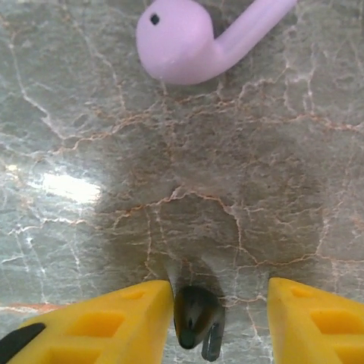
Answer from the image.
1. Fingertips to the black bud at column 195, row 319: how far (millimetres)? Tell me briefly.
About 13 millimetres.
